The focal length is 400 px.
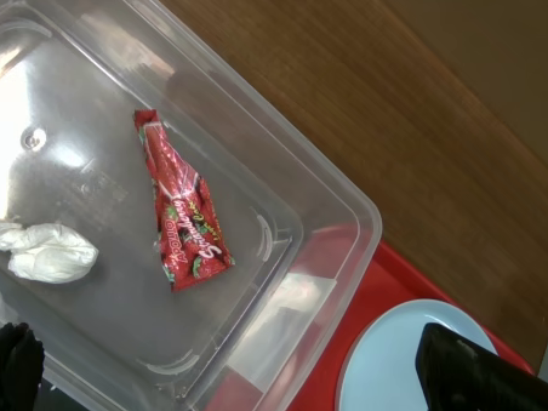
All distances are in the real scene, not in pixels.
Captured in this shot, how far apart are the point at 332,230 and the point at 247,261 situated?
7.5cm

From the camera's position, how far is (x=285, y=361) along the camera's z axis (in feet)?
0.75

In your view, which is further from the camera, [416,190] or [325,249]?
[416,190]

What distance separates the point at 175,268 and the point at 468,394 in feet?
0.75

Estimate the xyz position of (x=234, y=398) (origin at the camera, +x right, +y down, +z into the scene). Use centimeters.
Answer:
(-2.6, 12.3, 24.9)

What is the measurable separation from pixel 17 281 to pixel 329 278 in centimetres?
20.4

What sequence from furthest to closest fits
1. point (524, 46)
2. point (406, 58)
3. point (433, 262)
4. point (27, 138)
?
point (524, 46) → point (406, 58) → point (433, 262) → point (27, 138)

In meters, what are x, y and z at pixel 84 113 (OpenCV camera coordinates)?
(-0.144, -0.070, 0.285)

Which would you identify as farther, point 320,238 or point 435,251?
point 435,251

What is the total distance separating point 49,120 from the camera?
273 mm

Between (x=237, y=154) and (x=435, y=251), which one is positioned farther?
(x=435, y=251)

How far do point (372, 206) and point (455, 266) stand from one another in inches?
8.44

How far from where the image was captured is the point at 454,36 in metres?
0.47

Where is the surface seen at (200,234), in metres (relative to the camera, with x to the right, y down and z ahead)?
(-0.056, 0.022, 0.294)

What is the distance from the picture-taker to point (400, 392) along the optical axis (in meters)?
0.36

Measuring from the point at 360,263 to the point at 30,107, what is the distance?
25.5cm

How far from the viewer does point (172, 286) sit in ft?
0.92

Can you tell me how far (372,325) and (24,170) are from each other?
0.989 feet

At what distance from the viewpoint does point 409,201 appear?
16.11 inches

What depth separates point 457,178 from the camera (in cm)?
44.2

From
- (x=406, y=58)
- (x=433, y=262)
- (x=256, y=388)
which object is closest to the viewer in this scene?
(x=256, y=388)

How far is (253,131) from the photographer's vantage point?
261 millimetres

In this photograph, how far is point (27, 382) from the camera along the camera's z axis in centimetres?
8.4
